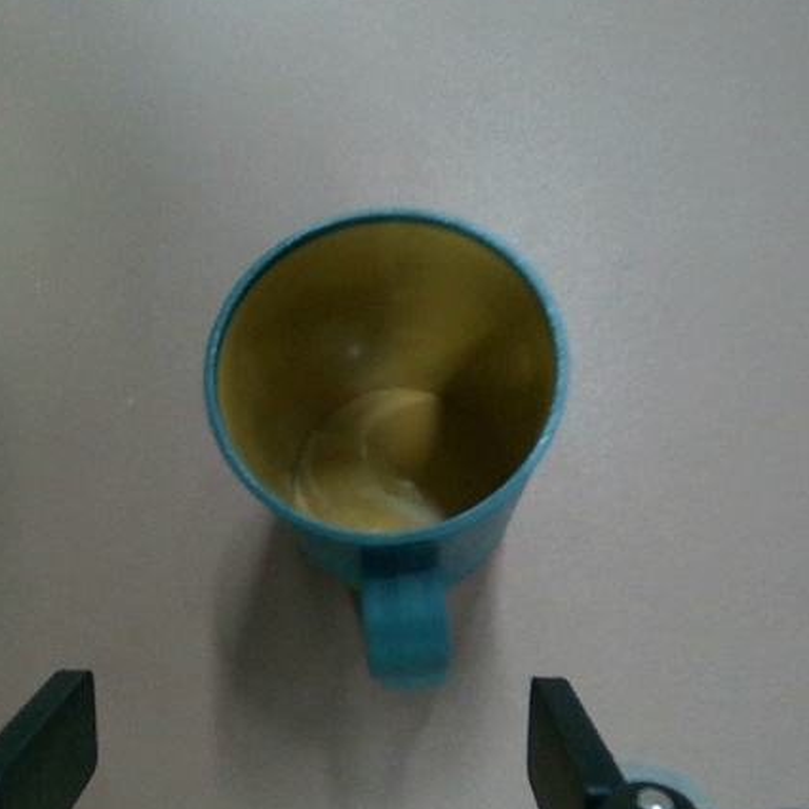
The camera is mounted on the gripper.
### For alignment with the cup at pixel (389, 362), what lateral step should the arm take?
right: 0.020 m

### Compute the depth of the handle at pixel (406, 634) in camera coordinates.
about 0.157 m

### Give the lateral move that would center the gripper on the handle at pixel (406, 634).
right: 0.020 m

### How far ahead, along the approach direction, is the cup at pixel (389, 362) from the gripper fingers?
about 0.088 m

